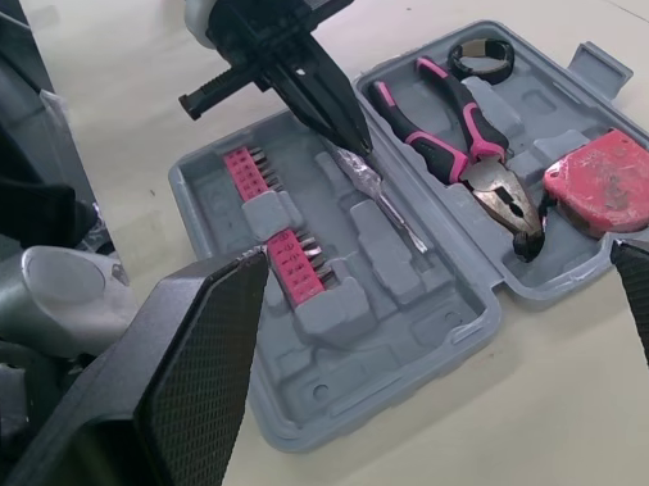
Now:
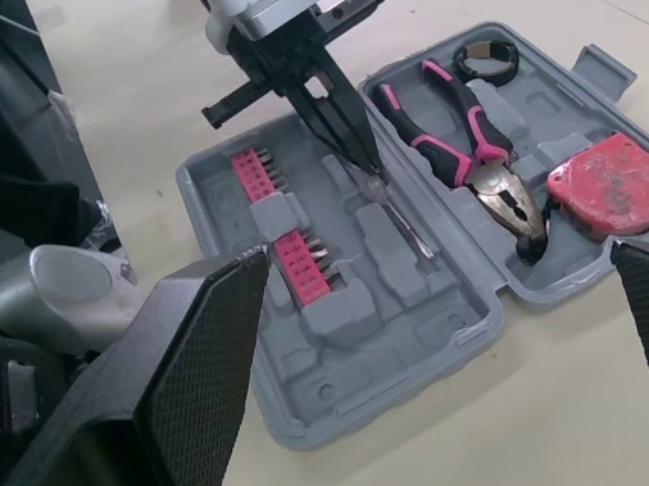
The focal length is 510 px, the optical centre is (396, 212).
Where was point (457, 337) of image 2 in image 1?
[453, 335]
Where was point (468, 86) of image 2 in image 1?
[464, 83]
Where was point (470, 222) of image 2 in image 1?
[465, 219]
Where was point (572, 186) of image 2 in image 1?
[569, 182]
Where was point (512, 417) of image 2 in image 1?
[509, 416]
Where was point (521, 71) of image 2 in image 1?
[516, 69]
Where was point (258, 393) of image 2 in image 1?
[251, 394]
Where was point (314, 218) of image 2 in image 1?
[308, 216]
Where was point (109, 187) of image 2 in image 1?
[101, 187]
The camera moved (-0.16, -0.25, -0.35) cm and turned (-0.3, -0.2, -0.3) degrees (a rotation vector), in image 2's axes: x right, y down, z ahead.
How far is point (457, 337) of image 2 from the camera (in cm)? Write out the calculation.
In image 1: (453, 335)
Lens distortion: small
Corrected for the turn = (453, 335) rotated by (0.3, 0.2, 0.3) degrees = (454, 333)
Disparity in y = 333 - 337 = -4 px, too small to triangulate
Estimated depth ~ 23.3 cm
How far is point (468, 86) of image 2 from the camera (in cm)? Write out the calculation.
In image 1: (464, 83)
Lens distortion: small
Corrected for the turn = (464, 83) rotated by (0.3, 0.2, 0.3) degrees = (467, 80)
Disparity in y = 80 - 86 = -6 px, too small to triangulate
Estimated depth ~ 33.9 cm
